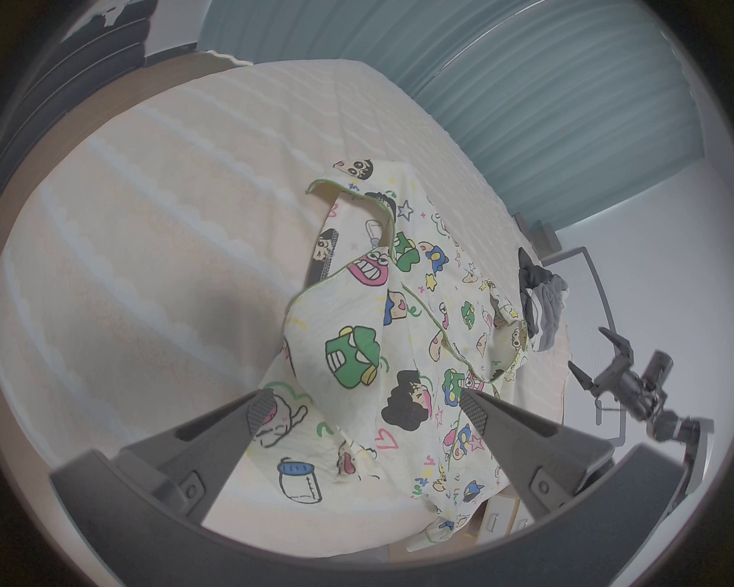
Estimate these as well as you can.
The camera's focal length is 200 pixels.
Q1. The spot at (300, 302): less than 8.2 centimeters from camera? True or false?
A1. false

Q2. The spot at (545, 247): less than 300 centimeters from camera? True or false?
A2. true

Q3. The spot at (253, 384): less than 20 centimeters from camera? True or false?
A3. true

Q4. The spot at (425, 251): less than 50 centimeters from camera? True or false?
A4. true

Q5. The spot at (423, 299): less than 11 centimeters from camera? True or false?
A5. false

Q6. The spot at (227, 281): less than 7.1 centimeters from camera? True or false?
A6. false

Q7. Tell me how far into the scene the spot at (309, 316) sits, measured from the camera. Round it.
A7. Looks like 14 centimeters.

